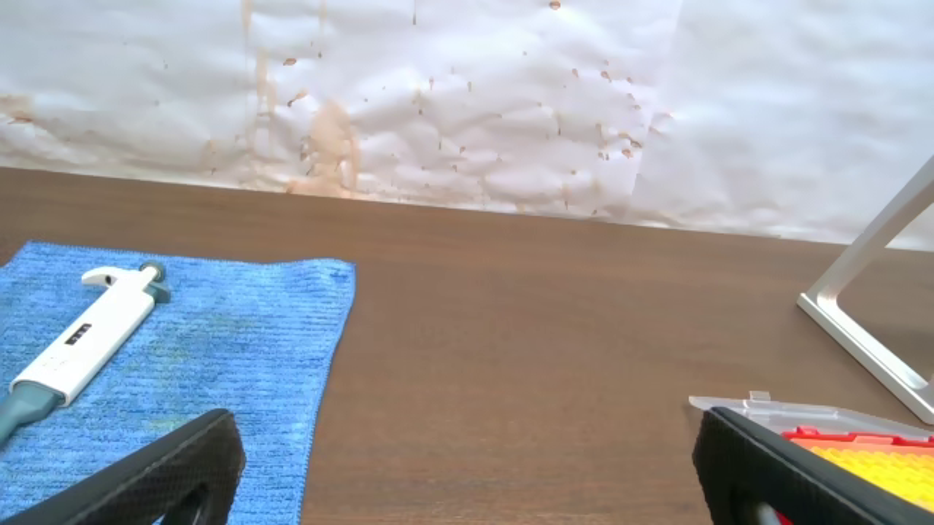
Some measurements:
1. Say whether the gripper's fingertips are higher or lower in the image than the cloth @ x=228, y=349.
Lower.
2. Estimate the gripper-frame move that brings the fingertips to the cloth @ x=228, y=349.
Left: 0.179 metres, down: 0.133 metres, forward: 0.196 metres.
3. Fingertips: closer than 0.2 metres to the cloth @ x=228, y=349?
No.
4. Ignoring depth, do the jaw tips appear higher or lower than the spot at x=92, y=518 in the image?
Higher.
